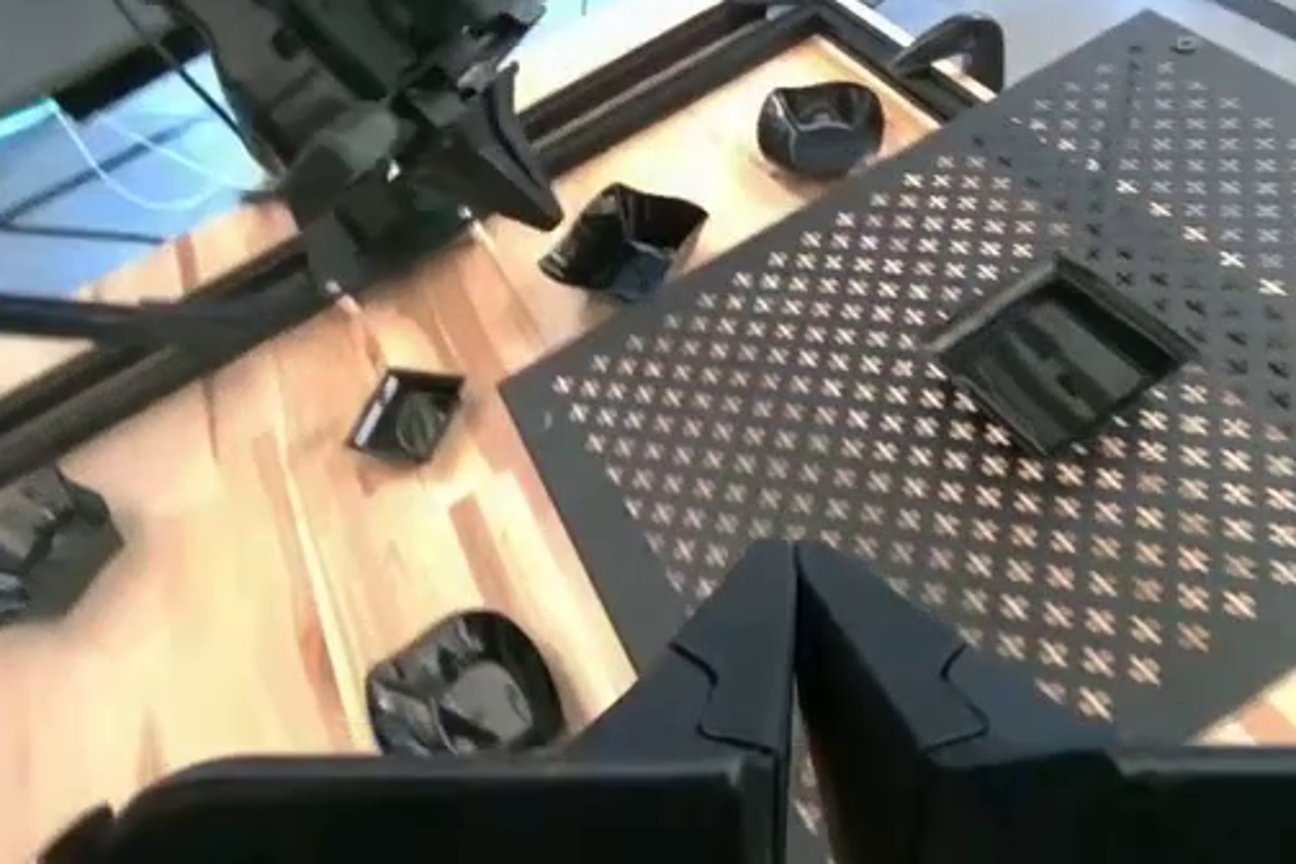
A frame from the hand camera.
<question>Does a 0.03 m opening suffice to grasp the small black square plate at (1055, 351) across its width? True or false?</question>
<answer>False.</answer>
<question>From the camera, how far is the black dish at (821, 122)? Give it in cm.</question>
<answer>Approximately 56.2 cm.</answer>
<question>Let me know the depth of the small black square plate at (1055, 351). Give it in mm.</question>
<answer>Approximately 275 mm.</answer>
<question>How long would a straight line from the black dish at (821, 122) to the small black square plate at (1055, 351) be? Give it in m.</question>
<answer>Approximately 0.341 m.</answer>
